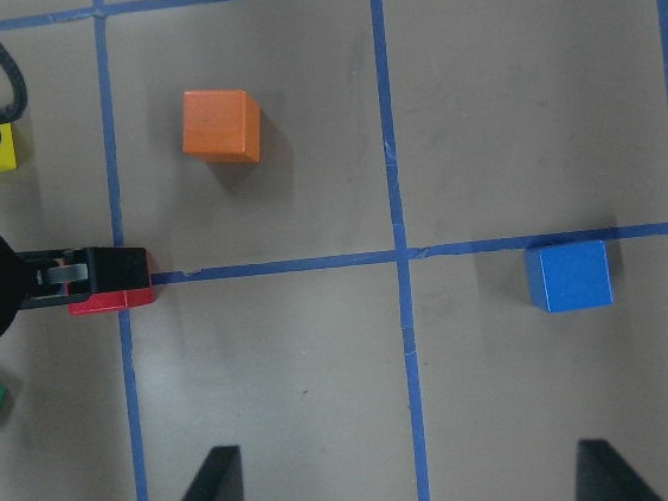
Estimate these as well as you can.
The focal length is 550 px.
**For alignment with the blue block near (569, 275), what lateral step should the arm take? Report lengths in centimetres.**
14.1 right

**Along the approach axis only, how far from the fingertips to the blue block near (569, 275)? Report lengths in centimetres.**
25.7

